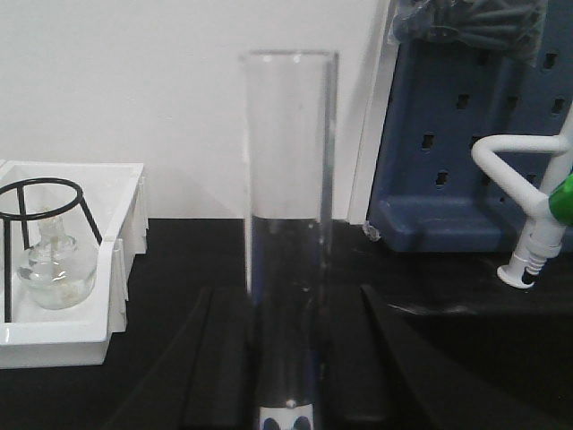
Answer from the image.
(1) What distance separates pixel <278, 361> from the camera? Reply in plain English.
Solution: Its depth is about 9.3 cm.
(2) What distance separates pixel <534, 386> from the camera? Reply in plain English.
Solution: Its depth is about 47.1 cm.
(3) What distance separates pixel <509, 98> from the camera? Reply in plain English.
Solution: Its depth is about 60.4 cm.
(4) What distance separates pixel <161, 98> from the camera? Reply in plain English.
Solution: Its depth is about 58.0 cm.
(5) What distance separates pixel <230, 172> from the camera? Reply in plain English.
Solution: Its depth is about 64.3 cm.
